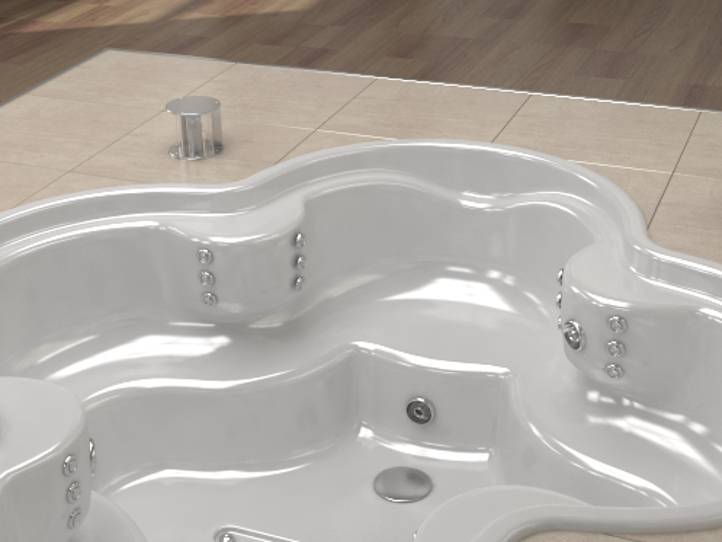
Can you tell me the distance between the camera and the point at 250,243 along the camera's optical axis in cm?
313

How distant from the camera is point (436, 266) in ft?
11.7

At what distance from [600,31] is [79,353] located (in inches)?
87.5

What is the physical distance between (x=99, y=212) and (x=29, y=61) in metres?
1.28

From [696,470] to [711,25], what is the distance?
2.18 meters

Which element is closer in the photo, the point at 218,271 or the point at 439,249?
the point at 218,271

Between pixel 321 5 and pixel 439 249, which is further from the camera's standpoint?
pixel 321 5

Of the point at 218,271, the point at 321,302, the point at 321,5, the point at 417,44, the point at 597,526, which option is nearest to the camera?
the point at 597,526

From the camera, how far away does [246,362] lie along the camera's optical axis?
327cm

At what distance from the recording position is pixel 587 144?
138 inches

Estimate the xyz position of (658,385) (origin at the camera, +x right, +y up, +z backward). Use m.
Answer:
(0.66, -0.25, -2.87)

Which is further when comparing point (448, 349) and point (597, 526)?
point (448, 349)

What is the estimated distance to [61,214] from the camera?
319 cm

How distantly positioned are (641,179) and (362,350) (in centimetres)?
84

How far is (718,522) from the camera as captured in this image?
203 centimetres

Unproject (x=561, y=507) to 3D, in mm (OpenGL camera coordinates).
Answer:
(316, -373, -2056)

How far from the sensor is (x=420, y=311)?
138 inches

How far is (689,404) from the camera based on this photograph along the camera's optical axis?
2879 mm

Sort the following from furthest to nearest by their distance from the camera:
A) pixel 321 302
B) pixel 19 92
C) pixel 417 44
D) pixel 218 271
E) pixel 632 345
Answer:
1. pixel 417 44
2. pixel 19 92
3. pixel 321 302
4. pixel 218 271
5. pixel 632 345

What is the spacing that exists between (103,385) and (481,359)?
95 cm

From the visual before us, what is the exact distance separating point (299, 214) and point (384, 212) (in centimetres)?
33

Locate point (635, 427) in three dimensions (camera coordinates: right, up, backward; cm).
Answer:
(62, -35, -294)

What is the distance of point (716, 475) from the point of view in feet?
9.15
